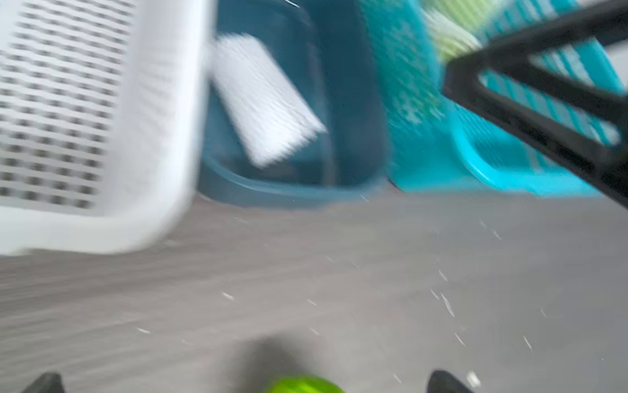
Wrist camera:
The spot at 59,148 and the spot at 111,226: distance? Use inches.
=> 5.2 inches
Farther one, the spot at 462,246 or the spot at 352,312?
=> The spot at 462,246
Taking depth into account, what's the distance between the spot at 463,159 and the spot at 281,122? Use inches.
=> 5.0 inches
